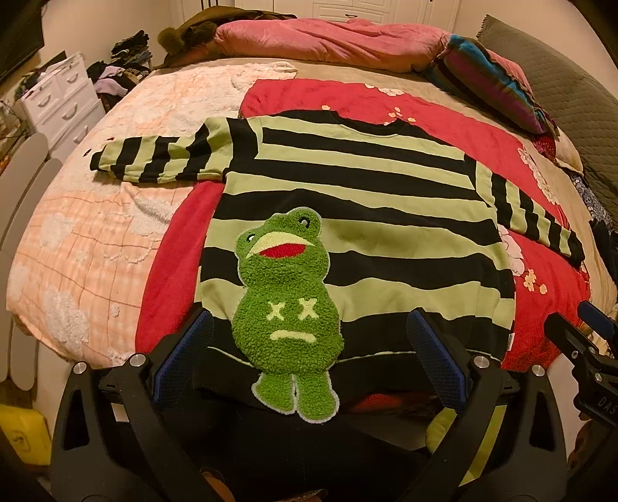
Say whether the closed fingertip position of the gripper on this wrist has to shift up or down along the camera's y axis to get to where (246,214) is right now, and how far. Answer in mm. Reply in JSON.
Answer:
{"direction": "up", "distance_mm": 72}

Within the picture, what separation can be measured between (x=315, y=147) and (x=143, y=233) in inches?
11.83

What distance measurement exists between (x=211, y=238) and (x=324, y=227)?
0.434 ft

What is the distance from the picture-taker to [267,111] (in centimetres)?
41.9

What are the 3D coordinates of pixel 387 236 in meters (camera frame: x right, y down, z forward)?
(0.095, -0.012, 0.274)

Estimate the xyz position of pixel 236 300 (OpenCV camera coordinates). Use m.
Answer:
(-0.069, 0.051, 0.215)

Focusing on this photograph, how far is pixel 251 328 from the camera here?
18.4 cm

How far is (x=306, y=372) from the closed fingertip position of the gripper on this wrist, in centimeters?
7.7

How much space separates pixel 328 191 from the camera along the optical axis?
0.32 metres

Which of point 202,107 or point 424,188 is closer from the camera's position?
point 424,188

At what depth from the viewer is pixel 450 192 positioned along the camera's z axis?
1.099 ft

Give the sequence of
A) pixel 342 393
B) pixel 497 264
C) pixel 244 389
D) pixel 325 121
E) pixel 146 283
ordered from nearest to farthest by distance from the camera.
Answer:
pixel 244 389 → pixel 342 393 → pixel 146 283 → pixel 497 264 → pixel 325 121

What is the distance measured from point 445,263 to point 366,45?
0.83 meters

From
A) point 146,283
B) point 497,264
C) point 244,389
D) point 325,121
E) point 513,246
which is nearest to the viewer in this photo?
point 244,389

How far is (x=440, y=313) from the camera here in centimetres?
21.3

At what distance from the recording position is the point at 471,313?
0.682 ft

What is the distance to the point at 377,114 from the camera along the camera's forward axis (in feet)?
1.49

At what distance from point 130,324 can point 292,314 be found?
206 mm

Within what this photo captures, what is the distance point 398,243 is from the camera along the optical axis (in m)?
0.27

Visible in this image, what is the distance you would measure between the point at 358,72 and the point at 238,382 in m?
0.89

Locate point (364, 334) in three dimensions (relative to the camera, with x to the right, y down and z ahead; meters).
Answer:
(0.054, 0.086, 0.217)

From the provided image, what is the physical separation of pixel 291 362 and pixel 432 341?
12.0 centimetres

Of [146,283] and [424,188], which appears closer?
[146,283]

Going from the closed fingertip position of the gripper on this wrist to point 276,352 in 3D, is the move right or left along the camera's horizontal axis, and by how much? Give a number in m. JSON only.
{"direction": "left", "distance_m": 0.025}

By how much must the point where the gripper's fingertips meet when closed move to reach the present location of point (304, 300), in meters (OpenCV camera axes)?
(-0.004, 0.013, 0.076)

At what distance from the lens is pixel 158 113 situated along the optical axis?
1.525ft

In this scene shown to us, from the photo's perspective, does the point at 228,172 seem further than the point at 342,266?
Yes
